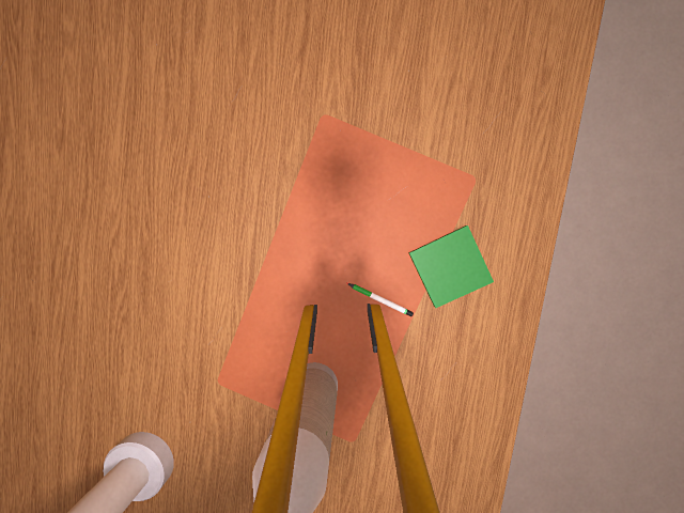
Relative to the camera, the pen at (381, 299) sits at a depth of 33.4 cm.
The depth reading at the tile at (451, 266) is 32.5 cm.
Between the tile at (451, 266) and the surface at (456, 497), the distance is 33.1 cm.
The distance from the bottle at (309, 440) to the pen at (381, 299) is 17.2 cm.
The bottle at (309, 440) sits 22.4 cm from the camera.
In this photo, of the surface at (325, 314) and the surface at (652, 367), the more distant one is the surface at (652, 367).
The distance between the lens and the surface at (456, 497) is 36.2 cm.
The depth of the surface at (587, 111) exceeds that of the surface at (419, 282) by 75.0 cm.
